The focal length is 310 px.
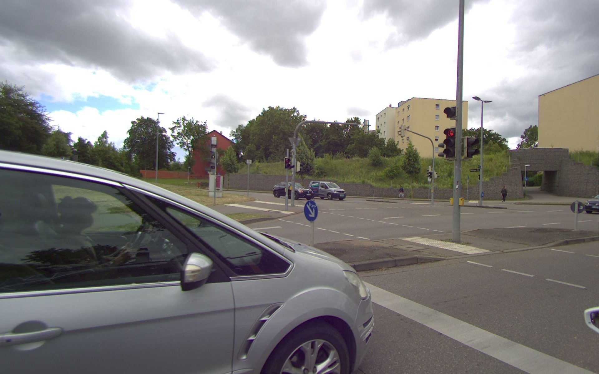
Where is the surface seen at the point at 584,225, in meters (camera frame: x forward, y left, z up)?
(12.43, -11.45, -1.43)

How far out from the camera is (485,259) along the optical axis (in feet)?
21.5

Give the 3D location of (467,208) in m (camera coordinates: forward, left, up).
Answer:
(19.72, -10.62, -1.19)

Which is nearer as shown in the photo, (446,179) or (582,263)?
(582,263)

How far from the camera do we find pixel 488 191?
37647 mm

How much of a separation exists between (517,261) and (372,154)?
45415 mm

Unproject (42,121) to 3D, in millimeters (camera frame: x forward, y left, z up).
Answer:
(52249, 44038, 11036)

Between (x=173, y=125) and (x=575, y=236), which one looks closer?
(x=575, y=236)

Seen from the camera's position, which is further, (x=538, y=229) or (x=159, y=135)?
(x=159, y=135)

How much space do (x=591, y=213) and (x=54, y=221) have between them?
24429 mm

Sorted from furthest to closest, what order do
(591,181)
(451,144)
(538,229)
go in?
(591,181), (538,229), (451,144)

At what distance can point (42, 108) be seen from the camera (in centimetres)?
5074

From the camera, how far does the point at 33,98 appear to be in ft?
171

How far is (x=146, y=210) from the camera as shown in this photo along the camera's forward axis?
1.58 m

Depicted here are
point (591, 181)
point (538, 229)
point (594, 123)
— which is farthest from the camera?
point (594, 123)

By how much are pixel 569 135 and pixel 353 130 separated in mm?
40871

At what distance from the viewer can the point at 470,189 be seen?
38.2 metres

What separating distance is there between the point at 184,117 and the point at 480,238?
78.6 metres

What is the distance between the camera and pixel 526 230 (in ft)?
33.2

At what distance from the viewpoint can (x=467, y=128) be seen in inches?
2801

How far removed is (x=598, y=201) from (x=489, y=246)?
60.8ft

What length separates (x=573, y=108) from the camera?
5815cm

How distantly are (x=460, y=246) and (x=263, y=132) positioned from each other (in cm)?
6584
